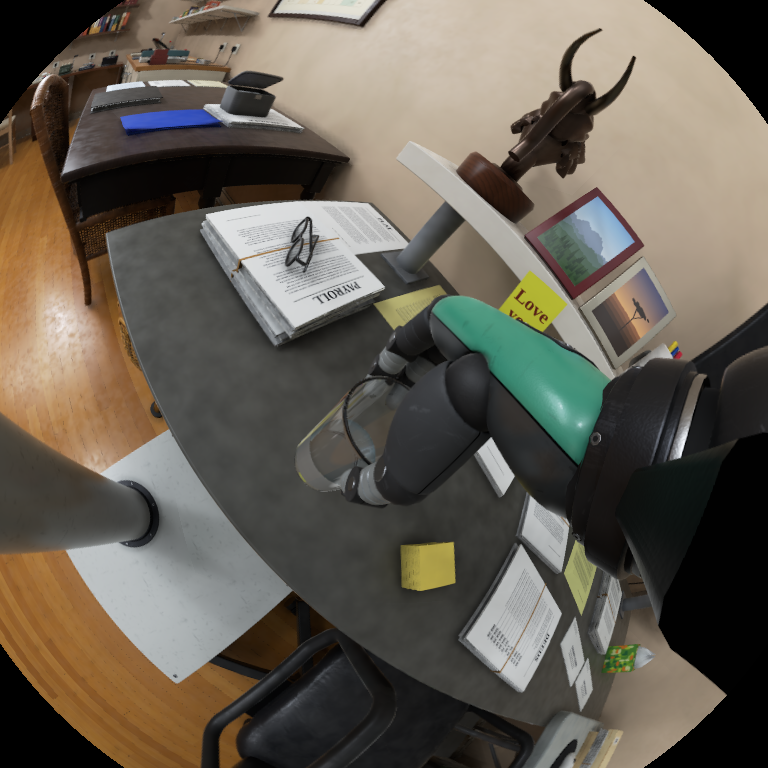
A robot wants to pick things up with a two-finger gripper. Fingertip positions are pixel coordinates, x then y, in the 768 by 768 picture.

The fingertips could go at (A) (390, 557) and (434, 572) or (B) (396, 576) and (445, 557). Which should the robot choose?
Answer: B

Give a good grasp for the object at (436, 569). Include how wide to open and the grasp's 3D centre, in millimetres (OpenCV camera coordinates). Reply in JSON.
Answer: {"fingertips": [[415, 592], [430, 536]], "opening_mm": 85, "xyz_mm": [53, 242, 319]}

